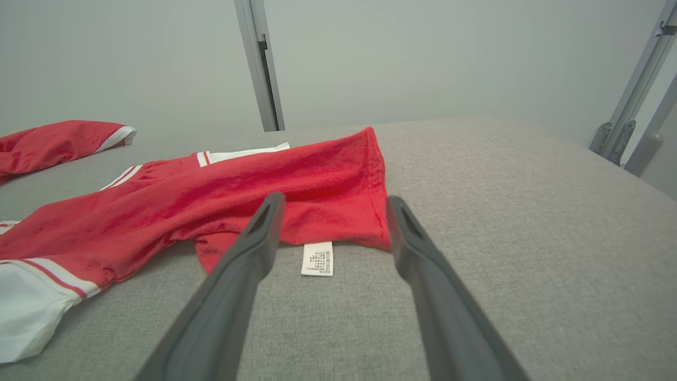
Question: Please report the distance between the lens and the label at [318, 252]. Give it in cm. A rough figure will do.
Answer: approx. 22 cm

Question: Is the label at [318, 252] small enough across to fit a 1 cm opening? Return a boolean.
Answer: false

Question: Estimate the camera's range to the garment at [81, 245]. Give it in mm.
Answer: approx. 221 mm

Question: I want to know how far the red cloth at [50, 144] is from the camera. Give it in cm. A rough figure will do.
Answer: approx. 42 cm

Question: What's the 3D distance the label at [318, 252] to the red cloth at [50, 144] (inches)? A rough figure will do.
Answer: approx. 21 in

